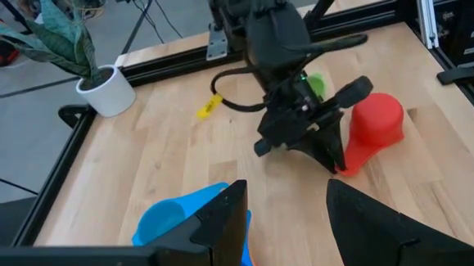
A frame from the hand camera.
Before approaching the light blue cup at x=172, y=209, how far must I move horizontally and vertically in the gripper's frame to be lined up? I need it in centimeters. left by 14.2 cm and down by 15.4 cm
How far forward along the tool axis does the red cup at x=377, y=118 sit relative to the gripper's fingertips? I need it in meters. 0.272 m
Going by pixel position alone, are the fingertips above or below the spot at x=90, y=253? above
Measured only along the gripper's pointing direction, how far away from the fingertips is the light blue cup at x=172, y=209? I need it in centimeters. 22.9 cm
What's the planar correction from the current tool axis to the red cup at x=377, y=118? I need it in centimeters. right by 15.0 cm and down by 3.0 cm
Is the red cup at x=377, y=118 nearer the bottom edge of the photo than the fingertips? no
